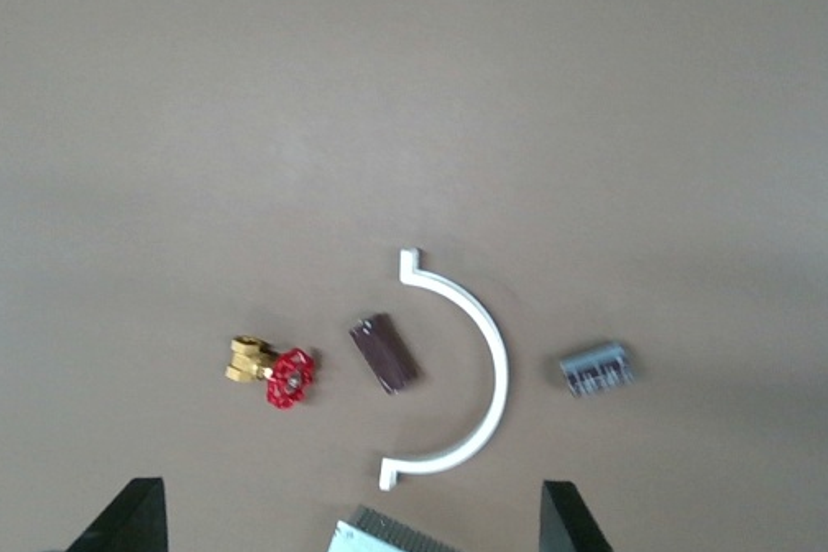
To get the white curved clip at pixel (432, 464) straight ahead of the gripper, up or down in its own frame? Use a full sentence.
In the gripper's own frame, pointing straight at the white curved clip at pixel (432, 464) requires the gripper to move down.
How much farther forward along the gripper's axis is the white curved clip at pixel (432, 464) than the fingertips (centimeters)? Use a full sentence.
Moving straight along its axis, the tool tip reaches the level of the white curved clip at pixel (432, 464) after 33.8 cm.
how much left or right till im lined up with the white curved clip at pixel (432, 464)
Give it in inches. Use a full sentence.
The off-center distance of the white curved clip at pixel (432, 464) from the gripper centerline is 1.6 in right.
